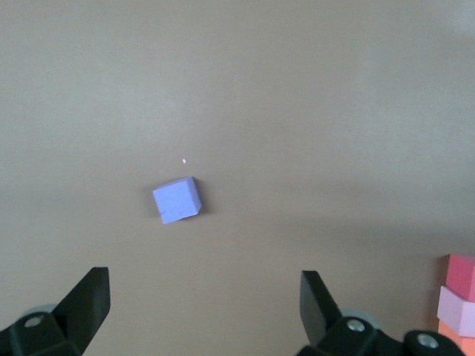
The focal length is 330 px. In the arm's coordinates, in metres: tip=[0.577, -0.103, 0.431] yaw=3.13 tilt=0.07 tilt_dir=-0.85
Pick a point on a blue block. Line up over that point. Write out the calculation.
Blue block: at (177, 197)
Spot straight below the gripper: (231, 189)
Gap right in the picture ≈ -0.089 m
Gap up in the picture ≈ -0.006 m
Picture right, in the arm's axes = (cos(yaw), sin(yaw)) = (cos(3.13), sin(3.13)) = (-1.000, 0.012)
Picture up, in the arm's axes = (-sin(yaw), cos(yaw)) = (-0.012, -1.000)
Move = gap right × picture right + gap up × picture up = -0.089 × (-1.000, 0.012) + (-0.006) × (-0.012, -1.000) = (0.089, 0.005) m
New position = tip + move = (0.577, -0.103) + (0.089, 0.005) = (0.666, -0.098) m
Distance to move = √(0.089² + 0.005²) = 0.089 m
Already lined up (within 0.02 m)? 0.089 ≥ 0.02, so no
